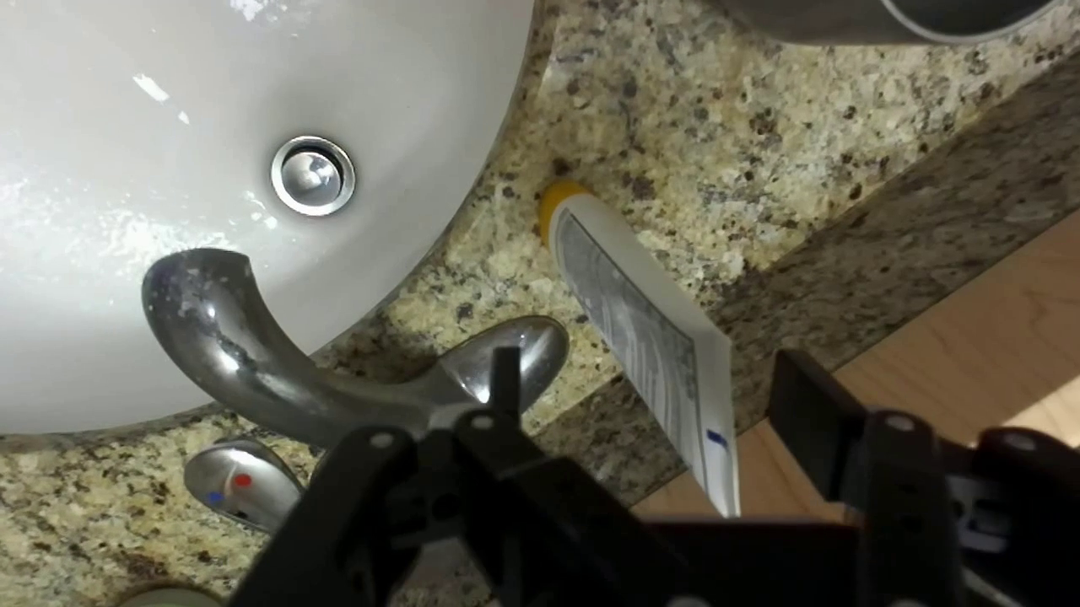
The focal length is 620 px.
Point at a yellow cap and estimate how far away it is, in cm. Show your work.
Location: (560, 190)
Edges: (539, 225), (575, 182)
Size in the image = sqrt((575 - 539)^2 + (225 - 182)^2) = 56 px
Actual size: about 2.4 cm
Depth = focal length * actual size / size in the image = 620 * 2.4 / 56 = 26.6 cm
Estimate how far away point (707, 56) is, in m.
0.256
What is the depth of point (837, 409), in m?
0.132
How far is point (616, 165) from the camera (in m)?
0.270
